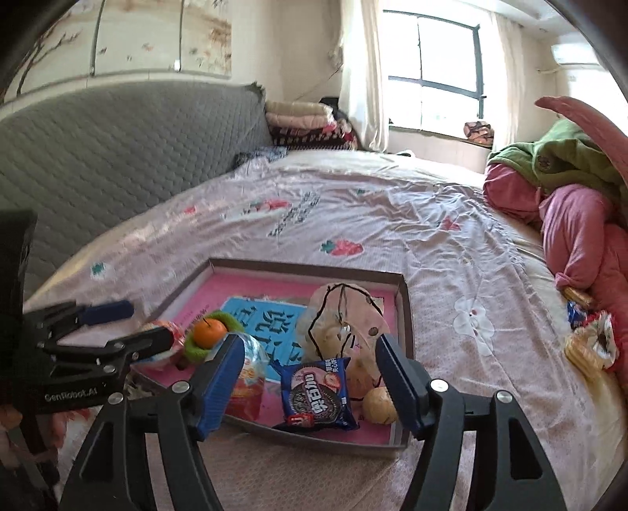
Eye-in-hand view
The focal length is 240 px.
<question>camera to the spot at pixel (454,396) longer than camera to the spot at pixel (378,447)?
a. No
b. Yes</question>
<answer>a. No</answer>
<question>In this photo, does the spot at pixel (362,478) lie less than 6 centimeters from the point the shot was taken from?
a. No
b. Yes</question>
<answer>a. No</answer>
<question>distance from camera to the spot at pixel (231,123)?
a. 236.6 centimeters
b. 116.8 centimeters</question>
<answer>b. 116.8 centimeters</answer>
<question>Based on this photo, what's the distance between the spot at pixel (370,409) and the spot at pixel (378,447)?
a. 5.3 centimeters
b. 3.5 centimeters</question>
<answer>b. 3.5 centimeters</answer>
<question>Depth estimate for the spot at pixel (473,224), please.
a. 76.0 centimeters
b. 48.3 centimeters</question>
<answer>b. 48.3 centimeters</answer>
